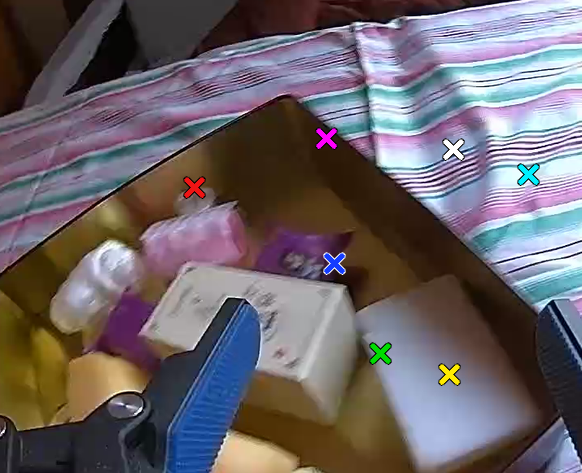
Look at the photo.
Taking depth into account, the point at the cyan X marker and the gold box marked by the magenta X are 137 mm apart.
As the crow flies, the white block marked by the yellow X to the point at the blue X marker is 97 mm.
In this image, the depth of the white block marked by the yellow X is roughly 215 mm.
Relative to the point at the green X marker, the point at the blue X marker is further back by 49 mm.
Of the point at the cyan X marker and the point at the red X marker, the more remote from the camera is the point at the red X marker.
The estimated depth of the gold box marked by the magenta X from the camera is 321 mm.
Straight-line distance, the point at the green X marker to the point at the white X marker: 175 mm.
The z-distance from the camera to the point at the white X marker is 340 mm.
